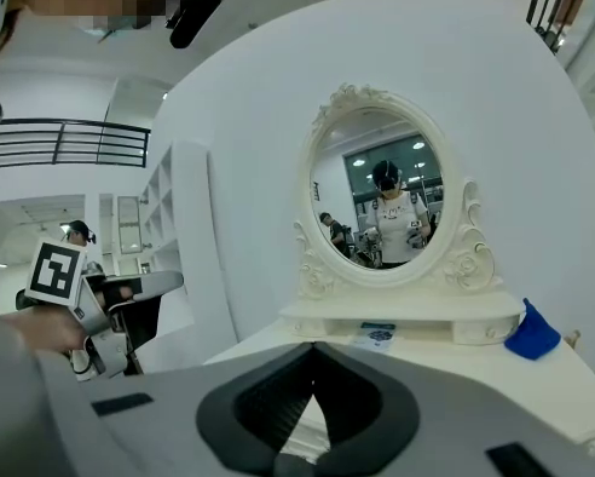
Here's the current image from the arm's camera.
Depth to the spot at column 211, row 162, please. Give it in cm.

about 118.9 cm

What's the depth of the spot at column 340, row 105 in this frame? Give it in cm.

about 57.1 cm

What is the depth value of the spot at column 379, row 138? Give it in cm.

about 54.8 cm

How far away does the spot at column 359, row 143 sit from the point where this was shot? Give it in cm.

about 58.9 cm

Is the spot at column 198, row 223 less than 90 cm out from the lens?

no

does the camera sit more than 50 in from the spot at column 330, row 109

no

